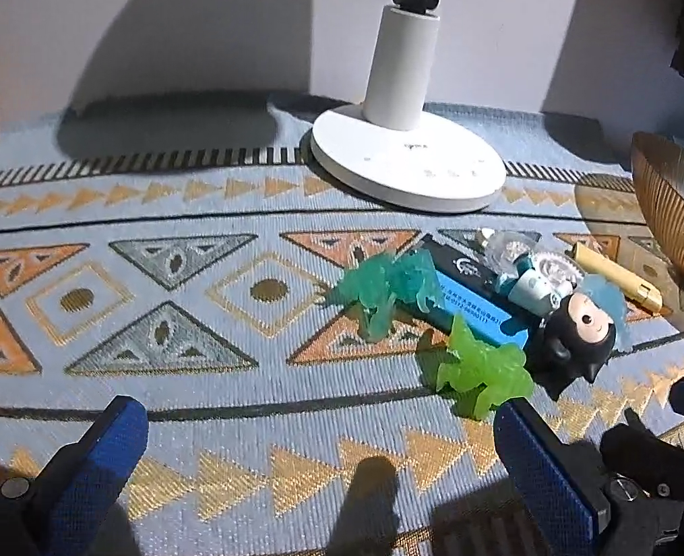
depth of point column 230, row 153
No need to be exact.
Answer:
0.30m
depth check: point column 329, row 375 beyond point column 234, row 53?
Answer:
No
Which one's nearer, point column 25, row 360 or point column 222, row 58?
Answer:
Point column 25, row 360
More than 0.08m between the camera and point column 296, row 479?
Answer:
Yes
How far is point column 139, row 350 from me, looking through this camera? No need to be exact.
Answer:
0.17m
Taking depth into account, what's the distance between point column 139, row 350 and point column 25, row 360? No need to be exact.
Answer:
0.06m
